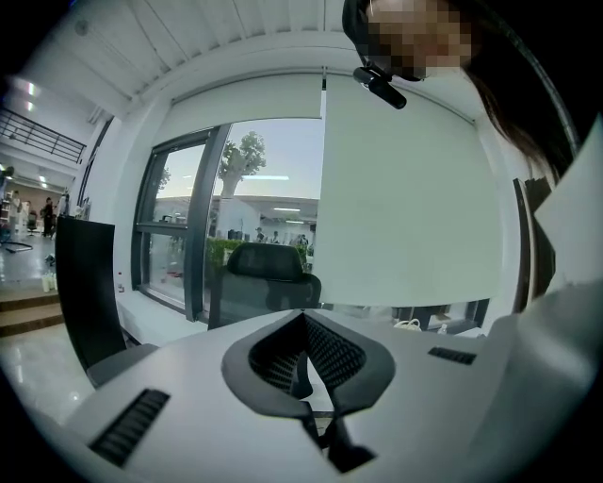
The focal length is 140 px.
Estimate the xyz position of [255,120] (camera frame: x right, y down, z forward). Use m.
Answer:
(-0.335, -0.894, 0.840)

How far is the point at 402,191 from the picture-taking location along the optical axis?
0.740m

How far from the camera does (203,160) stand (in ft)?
2.971

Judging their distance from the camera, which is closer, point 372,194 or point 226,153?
point 372,194

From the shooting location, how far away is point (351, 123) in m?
0.789

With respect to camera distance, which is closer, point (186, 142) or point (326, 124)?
point (326, 124)

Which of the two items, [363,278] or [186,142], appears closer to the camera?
[363,278]

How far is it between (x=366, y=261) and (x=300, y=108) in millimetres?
1154

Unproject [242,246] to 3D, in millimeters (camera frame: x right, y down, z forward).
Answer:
(-288, 28, 671)

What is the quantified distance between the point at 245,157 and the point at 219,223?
0.540 meters

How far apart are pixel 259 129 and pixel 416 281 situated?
4.999 ft

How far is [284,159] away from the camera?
90.5 centimetres

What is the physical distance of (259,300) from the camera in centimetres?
60.8

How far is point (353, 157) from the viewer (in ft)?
2.557

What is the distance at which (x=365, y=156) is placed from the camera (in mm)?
773

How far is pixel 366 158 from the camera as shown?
0.771 metres

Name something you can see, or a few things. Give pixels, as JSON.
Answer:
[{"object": "window", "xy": [250, 208]}]

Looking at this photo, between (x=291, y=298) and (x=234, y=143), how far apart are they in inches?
47.67
